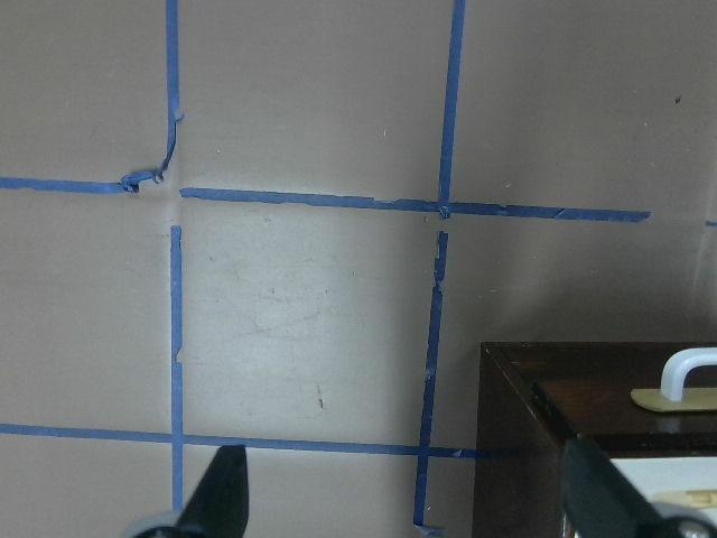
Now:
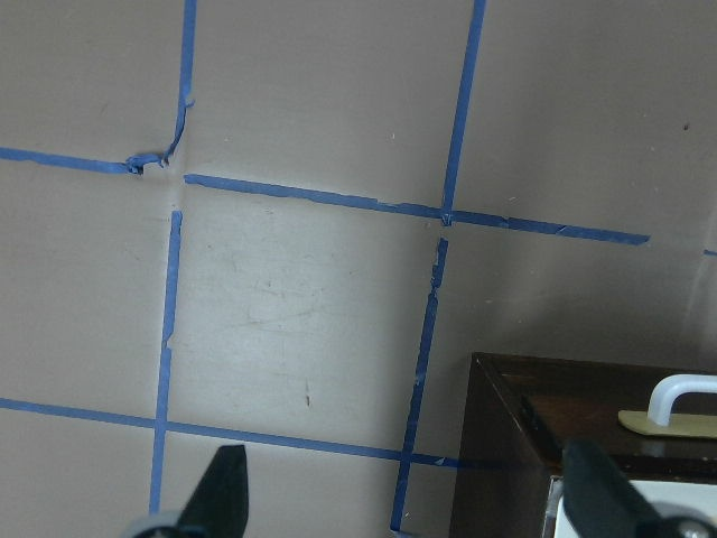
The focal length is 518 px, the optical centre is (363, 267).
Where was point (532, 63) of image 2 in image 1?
[518, 48]
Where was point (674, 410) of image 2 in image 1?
[687, 385]
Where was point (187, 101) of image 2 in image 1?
[176, 116]
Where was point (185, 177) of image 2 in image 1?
[181, 191]
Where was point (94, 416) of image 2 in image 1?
[111, 435]
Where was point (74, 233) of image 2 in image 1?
[76, 256]
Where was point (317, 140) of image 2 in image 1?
[309, 144]
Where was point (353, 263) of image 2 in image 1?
[355, 264]
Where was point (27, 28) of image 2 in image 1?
[12, 56]
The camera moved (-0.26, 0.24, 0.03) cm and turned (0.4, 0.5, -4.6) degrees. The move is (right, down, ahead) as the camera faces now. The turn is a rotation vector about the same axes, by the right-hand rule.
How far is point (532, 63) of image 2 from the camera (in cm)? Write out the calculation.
Match in image 1: (518, 48)
Lens distortion: small
Without the rotation = (518, 48) rotated by (-0.4, -0.5, 4.6) degrees = (529, 66)
Parallax in x = 529 − 532 = -3 px, too small to triangulate
Estimated depth ≈ 44.1 cm
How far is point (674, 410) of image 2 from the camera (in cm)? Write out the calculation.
Match in image 1: (687, 385)
Lens distortion: small
Without the rotation = (687, 385) rotated by (-0.4, -0.5, 4.6) degrees = (671, 414)
Parallax in y = 414 − 410 = 4 px, too small to triangulate
Estimated depth ≈ 36.4 cm
